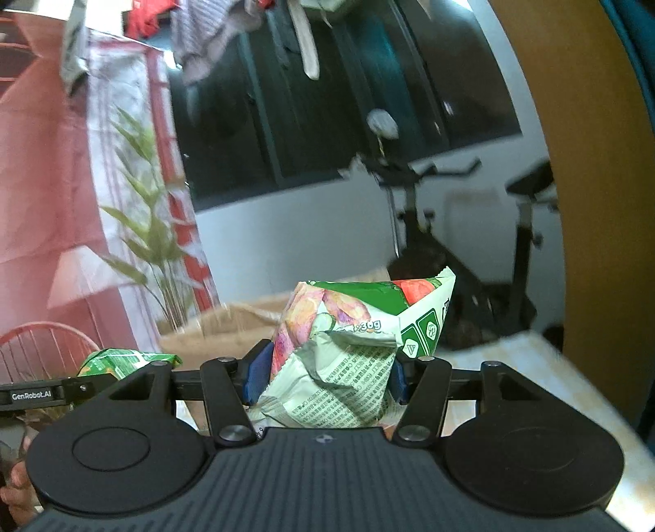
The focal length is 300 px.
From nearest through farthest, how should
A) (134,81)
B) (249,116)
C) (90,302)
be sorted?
(90,302)
(134,81)
(249,116)

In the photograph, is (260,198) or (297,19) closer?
(297,19)

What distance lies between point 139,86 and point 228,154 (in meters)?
0.718

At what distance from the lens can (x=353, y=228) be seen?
5.428 ft

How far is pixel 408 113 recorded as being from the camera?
1658 mm

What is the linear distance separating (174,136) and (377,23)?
5.128ft

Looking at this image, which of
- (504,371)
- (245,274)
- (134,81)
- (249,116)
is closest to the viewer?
(504,371)

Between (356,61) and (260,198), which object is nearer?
(260,198)

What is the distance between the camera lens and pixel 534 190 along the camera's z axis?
0.801m

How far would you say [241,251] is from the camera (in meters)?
1.334

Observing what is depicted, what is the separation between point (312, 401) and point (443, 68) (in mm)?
1733

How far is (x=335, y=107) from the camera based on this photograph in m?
1.747

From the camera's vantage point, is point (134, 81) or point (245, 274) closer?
point (134, 81)

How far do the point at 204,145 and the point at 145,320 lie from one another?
1.024 metres

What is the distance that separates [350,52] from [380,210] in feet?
3.801

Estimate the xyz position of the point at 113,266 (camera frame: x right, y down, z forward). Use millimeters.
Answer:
(-548, -14, 647)

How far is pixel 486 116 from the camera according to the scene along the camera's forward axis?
1166 mm

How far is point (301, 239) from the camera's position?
1.497m

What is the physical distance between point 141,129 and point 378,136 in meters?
1.393

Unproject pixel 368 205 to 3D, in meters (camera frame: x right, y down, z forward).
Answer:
(0.240, -0.378, 1.708)

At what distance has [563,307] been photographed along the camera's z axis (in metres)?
1.036

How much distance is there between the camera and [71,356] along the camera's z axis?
0.486 m

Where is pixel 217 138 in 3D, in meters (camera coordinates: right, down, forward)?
(-0.566, -0.697, 1.413)
